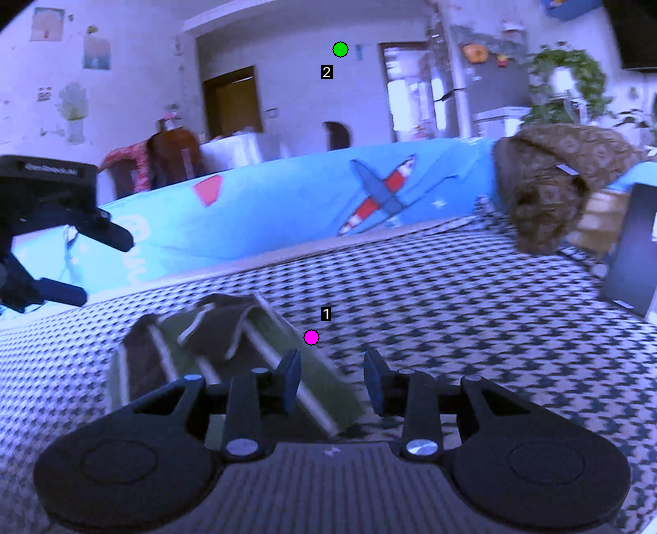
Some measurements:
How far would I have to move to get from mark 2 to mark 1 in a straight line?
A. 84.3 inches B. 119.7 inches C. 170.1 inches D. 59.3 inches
C
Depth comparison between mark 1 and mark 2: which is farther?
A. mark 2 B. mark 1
A
